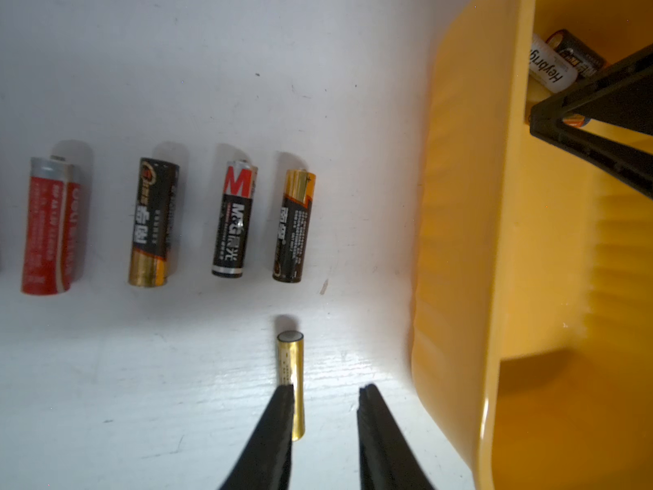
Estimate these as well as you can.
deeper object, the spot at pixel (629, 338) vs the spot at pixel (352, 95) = spot at pixel (629, 338)
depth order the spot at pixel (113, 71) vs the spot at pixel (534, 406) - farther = spot at pixel (534, 406)
